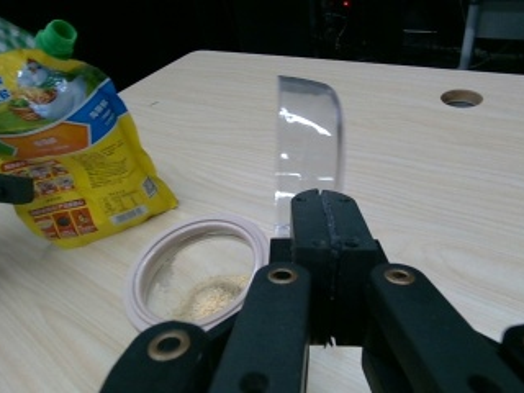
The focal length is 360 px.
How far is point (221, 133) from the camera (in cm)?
47.3
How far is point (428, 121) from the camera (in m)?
0.424
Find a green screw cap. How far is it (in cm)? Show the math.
Location: (54, 38)
Opposite edges: (49, 54), (65, 22)
Apparent size = sqrt((65 - 49)**2 + (54 - 22)**2) = 36 px
Actual size ~ 2.6 cm
Distance = focal length * actual size / apparent size = 360 * 2.6 / 36 = 26.0 cm
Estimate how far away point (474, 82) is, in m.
0.479
